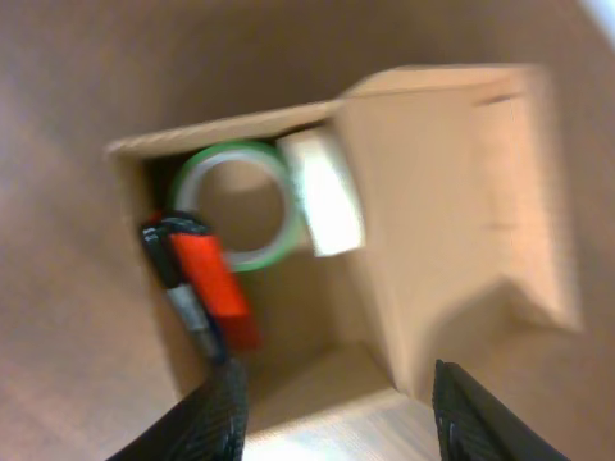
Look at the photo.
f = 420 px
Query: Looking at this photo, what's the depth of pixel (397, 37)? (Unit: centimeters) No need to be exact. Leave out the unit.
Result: 33
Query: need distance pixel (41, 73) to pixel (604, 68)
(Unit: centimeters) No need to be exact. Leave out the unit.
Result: 46
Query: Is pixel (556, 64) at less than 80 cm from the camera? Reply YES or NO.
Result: YES
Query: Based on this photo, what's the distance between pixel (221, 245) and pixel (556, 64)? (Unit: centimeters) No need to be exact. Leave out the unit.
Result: 33
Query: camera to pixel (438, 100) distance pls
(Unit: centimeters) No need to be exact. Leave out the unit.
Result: 26
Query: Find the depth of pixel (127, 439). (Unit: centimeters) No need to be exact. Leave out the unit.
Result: 35
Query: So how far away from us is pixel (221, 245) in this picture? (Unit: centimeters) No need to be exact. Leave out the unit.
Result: 34
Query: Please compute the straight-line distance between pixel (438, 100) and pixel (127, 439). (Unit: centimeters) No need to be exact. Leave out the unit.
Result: 35
